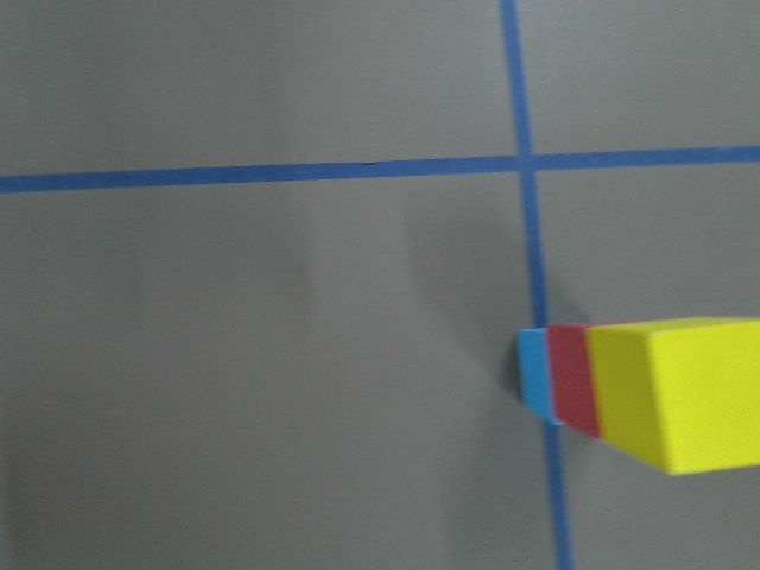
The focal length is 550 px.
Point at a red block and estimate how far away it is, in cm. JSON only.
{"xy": [574, 400], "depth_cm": 26.6}
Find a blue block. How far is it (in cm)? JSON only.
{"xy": [531, 339], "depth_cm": 30.6}
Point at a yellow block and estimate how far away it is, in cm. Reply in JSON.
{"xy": [677, 382], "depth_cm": 20.6}
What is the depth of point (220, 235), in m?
0.320
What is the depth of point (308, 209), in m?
0.322
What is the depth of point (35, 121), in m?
0.317
